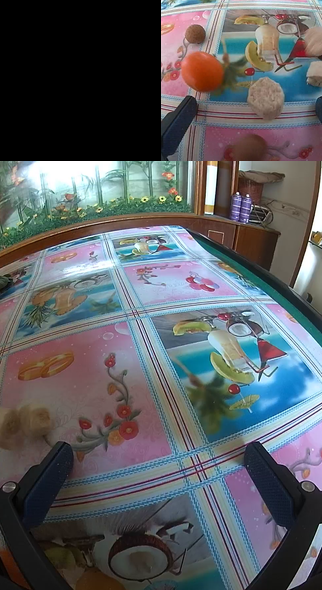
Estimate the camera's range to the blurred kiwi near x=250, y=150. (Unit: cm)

Approximately 9.6 centimetres.

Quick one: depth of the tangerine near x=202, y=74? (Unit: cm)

Approximately 10.3 centimetres.

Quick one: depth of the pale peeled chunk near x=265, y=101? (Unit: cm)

Approximately 9.0 centimetres.

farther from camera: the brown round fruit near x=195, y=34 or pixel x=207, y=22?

Pixel x=207, y=22.

